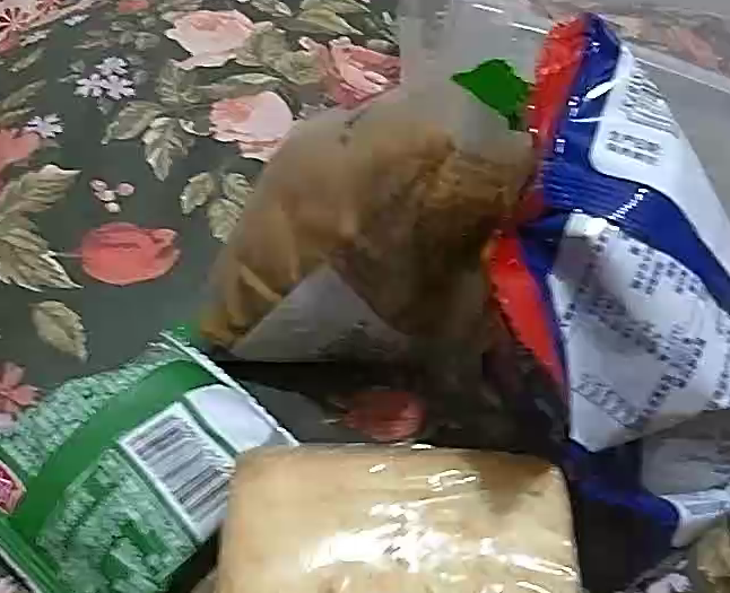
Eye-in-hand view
the point at x=713, y=433 range from camera (cm): 11
less depth (the blue-and-white crinkled bag @ x=651, y=334 vs the point at x=286, y=90): blue-and-white crinkled bag @ x=651, y=334
pixel of the brown granular pouch: x=368, y=221
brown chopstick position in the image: no brown chopstick in this image
